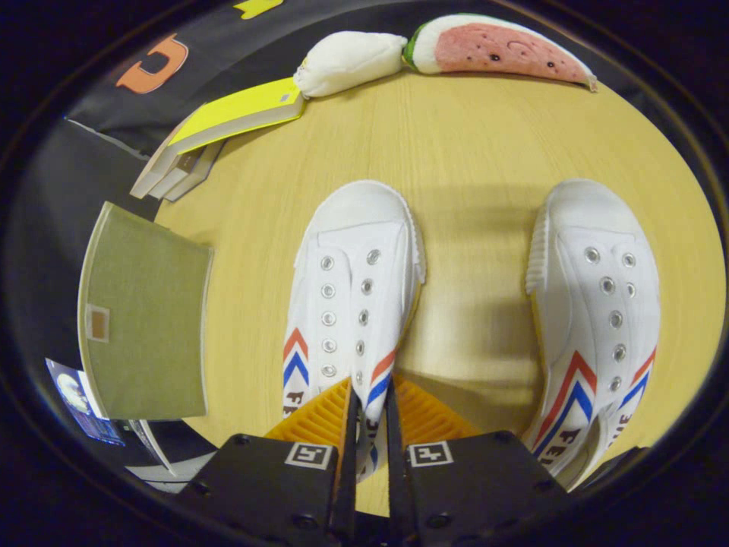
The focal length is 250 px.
When you look at this photo, can you tell me which of the two, the point at (395, 450) or the point at (245, 428), is positioned farther away from the camera that took it?

The point at (245, 428)

If I'm looking through this camera, how far away is the point at (466, 285)? Answer in cm.

14.7 cm

What's the z-distance of the point at (477, 310) from the camera? Answer in cm.

14.0 cm

Of the point at (331, 404) and the point at (468, 349), which sits deeper in the scene?

The point at (468, 349)

Distance of the point at (387, 397) from the lens? Answer in cm.

10.9 cm

Using depth, how far is the point at (466, 285) from the point at (245, 428)? Answer in cm.

27.8 cm

How far is the point at (387, 397) located from the point at (331, 404)? Answer in cm.

2.9 cm

Calculate the distance from the point at (477, 310) to the point at (468, 349). Answer in cm.

2.9 cm

